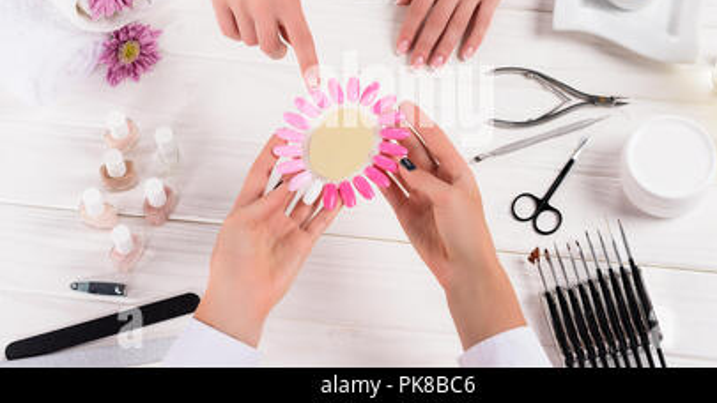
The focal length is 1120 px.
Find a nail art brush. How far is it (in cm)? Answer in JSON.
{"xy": [645, 299], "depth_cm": 94.6}
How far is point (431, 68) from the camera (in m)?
1.066
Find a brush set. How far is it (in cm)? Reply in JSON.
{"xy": [599, 306], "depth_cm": 95.2}
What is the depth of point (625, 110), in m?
1.035
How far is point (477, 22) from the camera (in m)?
1.067
